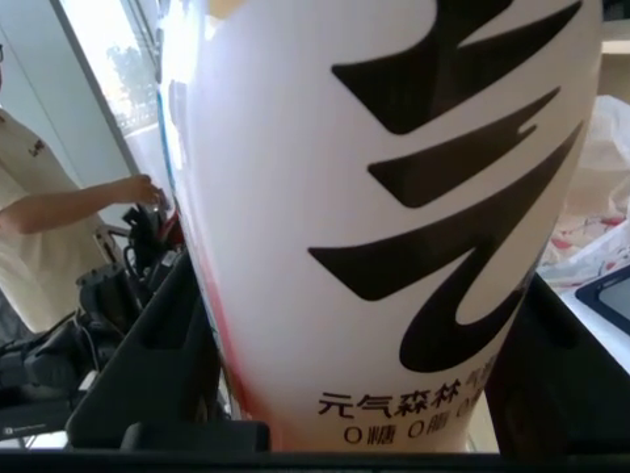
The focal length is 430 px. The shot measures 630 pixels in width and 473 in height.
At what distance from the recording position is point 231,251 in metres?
0.062

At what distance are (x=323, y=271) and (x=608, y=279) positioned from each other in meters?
0.388

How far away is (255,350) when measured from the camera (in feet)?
0.235

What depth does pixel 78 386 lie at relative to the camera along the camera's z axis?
544 millimetres

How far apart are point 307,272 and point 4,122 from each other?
143.2cm

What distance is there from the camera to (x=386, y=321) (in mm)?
65

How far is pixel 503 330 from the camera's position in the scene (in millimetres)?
76

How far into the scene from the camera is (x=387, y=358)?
69 mm

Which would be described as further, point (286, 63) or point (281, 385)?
point (281, 385)

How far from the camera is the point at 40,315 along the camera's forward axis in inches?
47.21

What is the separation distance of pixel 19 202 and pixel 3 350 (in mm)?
642

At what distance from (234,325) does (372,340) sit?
2.3 cm

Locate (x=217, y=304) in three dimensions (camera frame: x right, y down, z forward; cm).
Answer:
(-1.6, 1.1, 7.1)

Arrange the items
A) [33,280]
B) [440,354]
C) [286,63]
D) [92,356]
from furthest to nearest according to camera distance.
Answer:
[33,280] > [92,356] > [440,354] > [286,63]

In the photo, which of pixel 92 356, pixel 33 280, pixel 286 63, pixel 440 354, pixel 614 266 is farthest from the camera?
pixel 33 280

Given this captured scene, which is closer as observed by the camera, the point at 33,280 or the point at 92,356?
the point at 92,356

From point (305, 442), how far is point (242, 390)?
16mm

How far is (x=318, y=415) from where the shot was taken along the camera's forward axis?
0.252 ft

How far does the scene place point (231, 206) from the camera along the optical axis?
5.8 centimetres

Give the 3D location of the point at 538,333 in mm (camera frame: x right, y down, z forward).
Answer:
(43, 19, 83)

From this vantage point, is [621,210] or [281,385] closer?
[281,385]

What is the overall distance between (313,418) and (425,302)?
31 millimetres

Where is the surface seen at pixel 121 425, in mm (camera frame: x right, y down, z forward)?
(-29, 28, 64)
